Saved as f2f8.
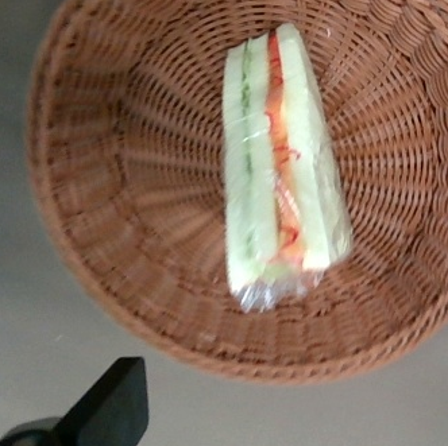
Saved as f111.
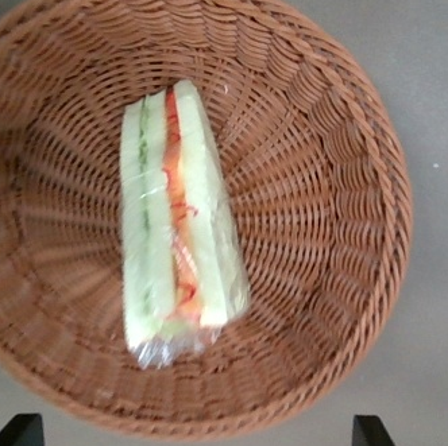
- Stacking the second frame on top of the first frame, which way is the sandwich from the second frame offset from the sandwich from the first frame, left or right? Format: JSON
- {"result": "left"}
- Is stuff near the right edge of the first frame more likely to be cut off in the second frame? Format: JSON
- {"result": "no"}
